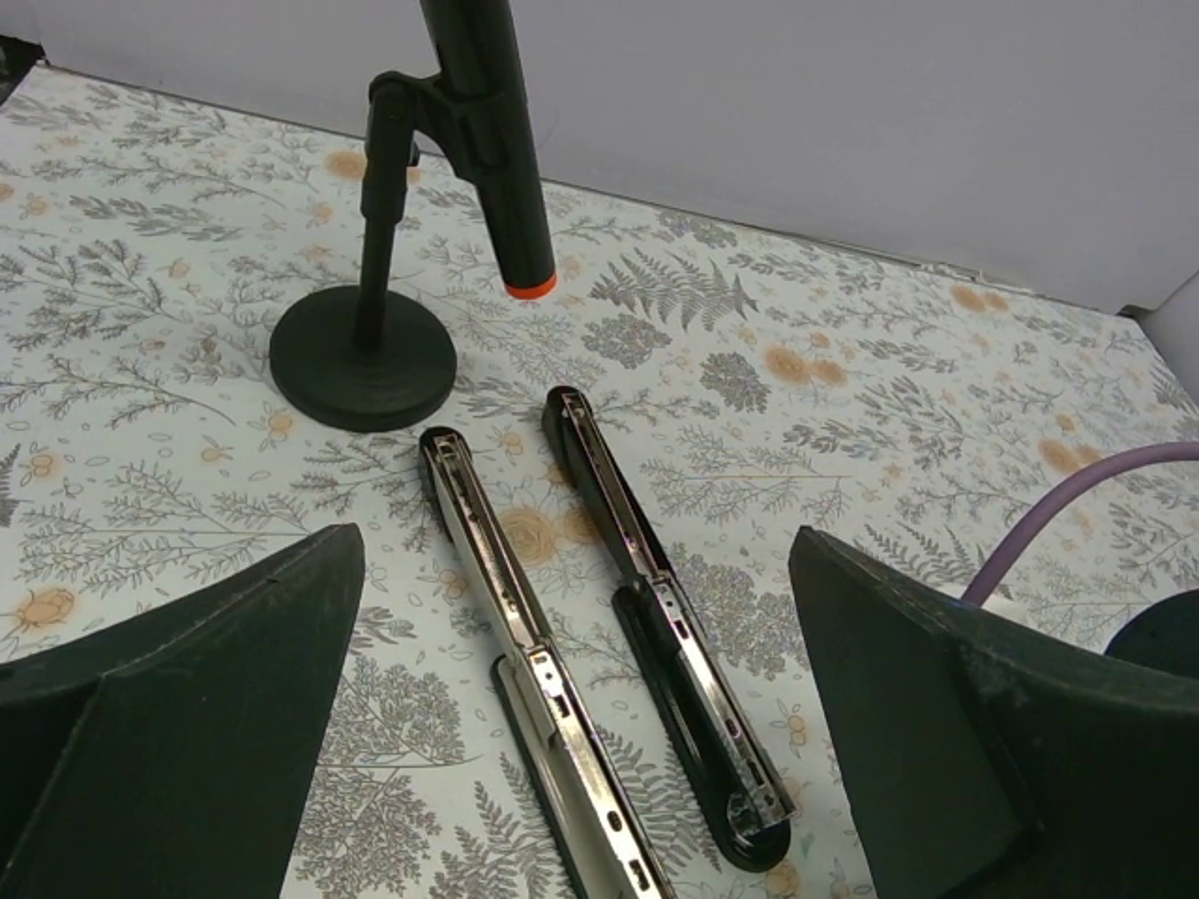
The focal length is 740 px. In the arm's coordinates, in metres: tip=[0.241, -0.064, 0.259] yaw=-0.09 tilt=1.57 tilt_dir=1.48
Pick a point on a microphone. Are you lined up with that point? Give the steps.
Microphone: pixel (473, 32)
Where the gripper would land, going straight down: (414, 821)
Offset right in the picture ≈ -0.047 m (as if seen from straight overhead; perspective puts the point's pixel right of the landing spot)
Offset up in the picture ≈ 0.251 m
Picture right, in the arm's axes = (cos(yaw), sin(yaw)) = (cos(-0.09), sin(-0.09)) = (0.996, -0.090)
Picture up, in the arm's axes = (-sin(yaw), cos(yaw)) = (0.090, 0.996)
Move = offset right * picture right + offset up * picture up = -0.047 * (0.996, -0.090) + 0.251 * (0.090, 0.996) = (-0.024, 0.254) m
New position = tip + move = (0.241, -0.064) + (-0.024, 0.254) = (0.217, 0.190) m
Distance to move = sqrt((-0.024)^2 + 0.254^2) = 0.255 m
Lined up (within 0.02 m)? 0.255 >= 0.02, so no
